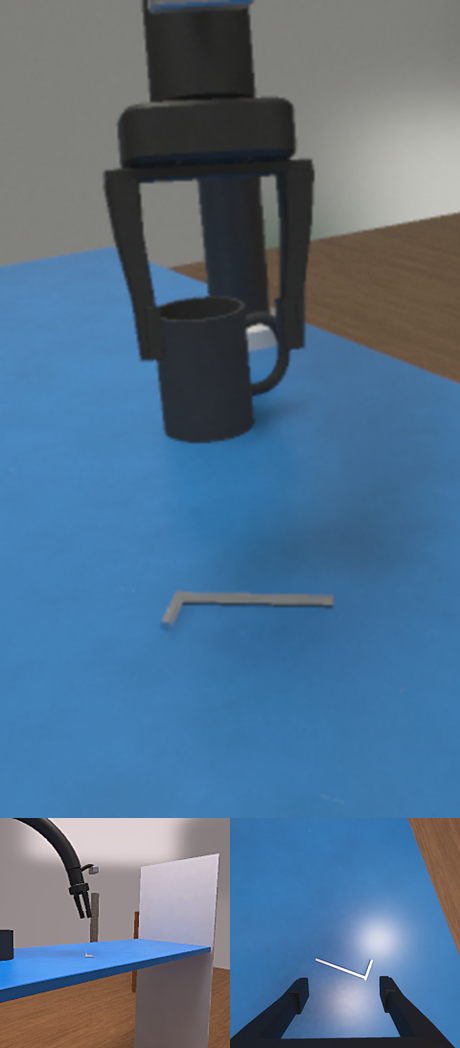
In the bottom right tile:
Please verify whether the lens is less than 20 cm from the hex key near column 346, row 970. No
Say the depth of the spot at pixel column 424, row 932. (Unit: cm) About 31 cm
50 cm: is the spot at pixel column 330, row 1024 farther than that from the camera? No
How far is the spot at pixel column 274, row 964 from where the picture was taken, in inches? About 12 in
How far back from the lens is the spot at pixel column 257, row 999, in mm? About 293 mm
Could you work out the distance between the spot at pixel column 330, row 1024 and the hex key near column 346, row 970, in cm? About 9 cm
